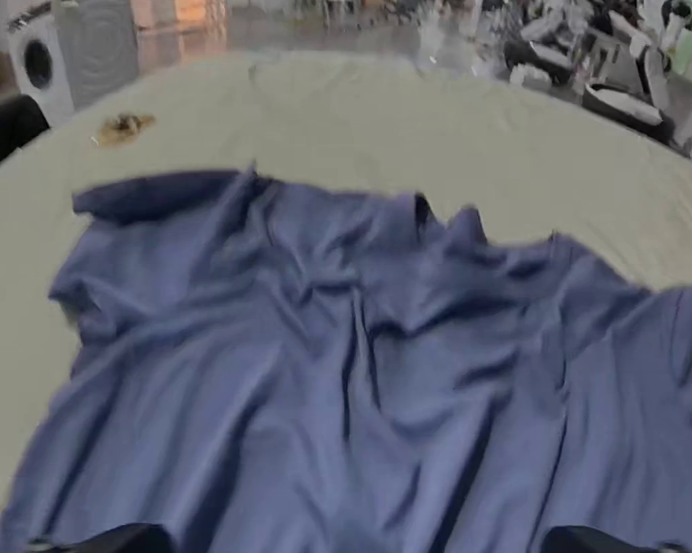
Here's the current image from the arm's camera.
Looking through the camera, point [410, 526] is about 5.9 in away.
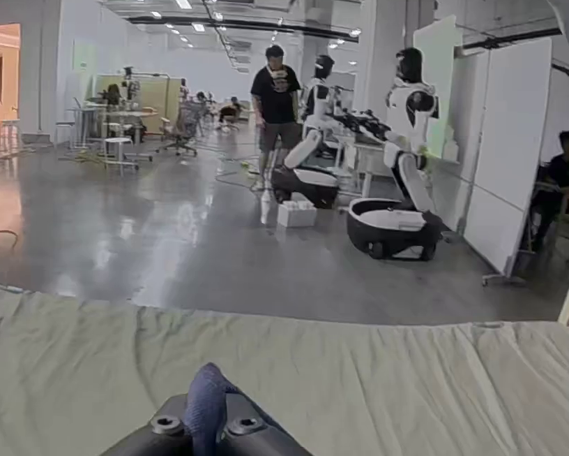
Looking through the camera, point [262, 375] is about 29.7 in away.
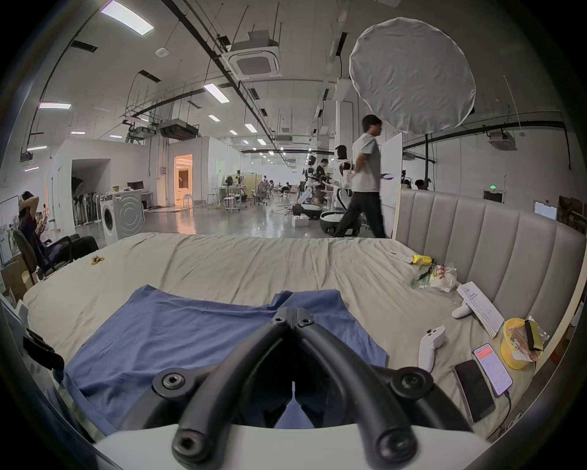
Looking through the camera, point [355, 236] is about 112.9 in away.
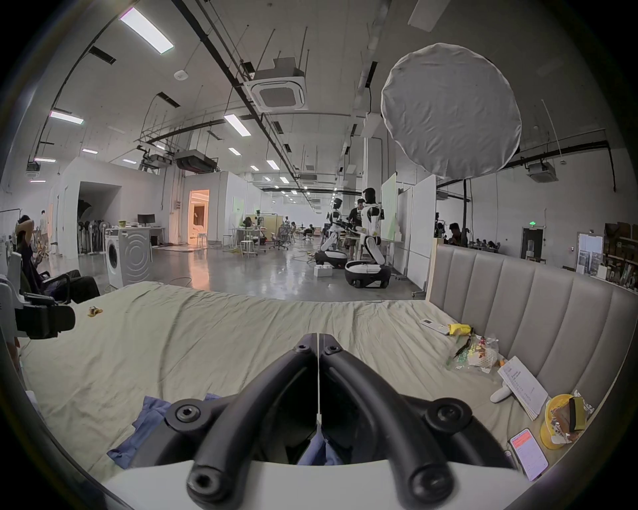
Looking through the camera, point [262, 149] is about 261.3 in away.
